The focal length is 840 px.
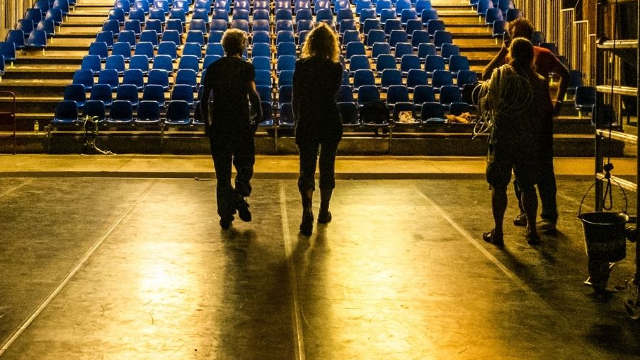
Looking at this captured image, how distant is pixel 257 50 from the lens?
15629 millimetres

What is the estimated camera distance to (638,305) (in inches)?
174

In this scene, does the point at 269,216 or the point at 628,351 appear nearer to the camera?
the point at 628,351

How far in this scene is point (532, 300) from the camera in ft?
15.4

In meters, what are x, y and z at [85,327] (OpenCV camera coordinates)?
(-1.12, 0.70, 3.96)

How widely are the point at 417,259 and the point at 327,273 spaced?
0.78 meters

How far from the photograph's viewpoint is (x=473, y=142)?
512 inches

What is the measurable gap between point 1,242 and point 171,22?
12.5 metres

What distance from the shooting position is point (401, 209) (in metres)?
7.77

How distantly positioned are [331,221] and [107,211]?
2010 mm

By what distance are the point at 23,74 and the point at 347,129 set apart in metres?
6.81

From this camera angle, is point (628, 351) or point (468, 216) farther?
point (468, 216)

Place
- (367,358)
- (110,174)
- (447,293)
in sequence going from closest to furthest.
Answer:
(367,358)
(447,293)
(110,174)

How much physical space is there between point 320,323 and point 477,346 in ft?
2.44

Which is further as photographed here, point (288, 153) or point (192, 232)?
point (288, 153)

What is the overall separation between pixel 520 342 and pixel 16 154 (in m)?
10.2

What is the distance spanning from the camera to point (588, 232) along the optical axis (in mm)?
4768

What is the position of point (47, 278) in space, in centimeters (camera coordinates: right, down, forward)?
(-162, 59, 490)

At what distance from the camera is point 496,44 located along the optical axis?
57.1ft

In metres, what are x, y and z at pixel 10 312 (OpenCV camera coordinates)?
(-1.57, 0.67, 4.17)

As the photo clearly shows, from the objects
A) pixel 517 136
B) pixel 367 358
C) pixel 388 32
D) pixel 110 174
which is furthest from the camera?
pixel 388 32

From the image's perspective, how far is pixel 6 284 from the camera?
15.5ft

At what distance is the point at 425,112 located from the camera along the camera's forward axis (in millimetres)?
13182
